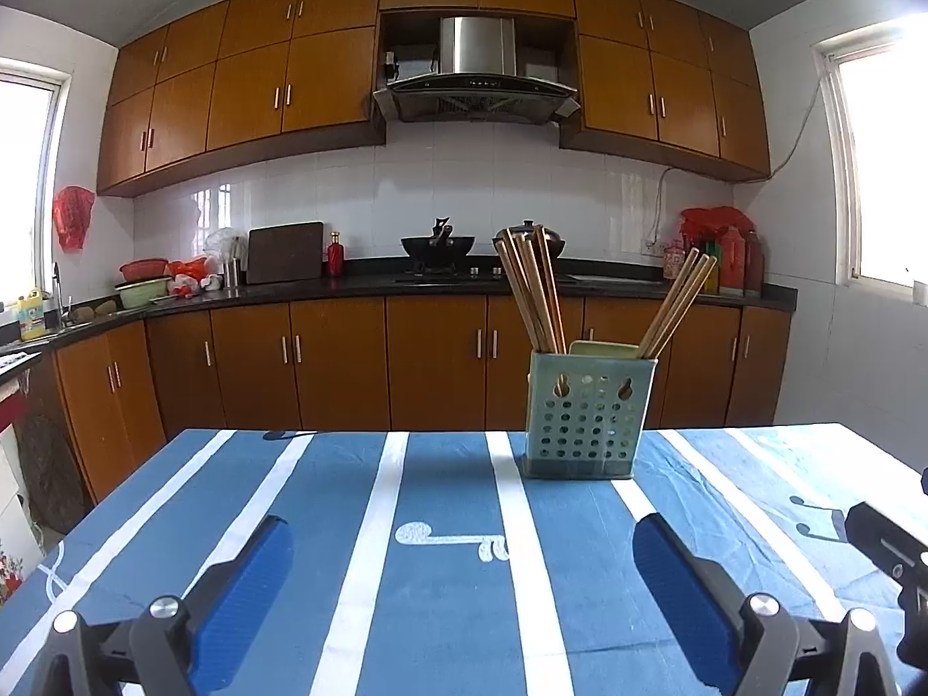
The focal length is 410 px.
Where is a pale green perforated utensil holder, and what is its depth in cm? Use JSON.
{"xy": [591, 394], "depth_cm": 40.2}
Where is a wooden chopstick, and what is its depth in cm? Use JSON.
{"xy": [692, 257], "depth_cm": 31.7}
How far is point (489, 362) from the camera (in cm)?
154.1
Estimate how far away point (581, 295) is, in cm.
146.5
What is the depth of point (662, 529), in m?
0.098
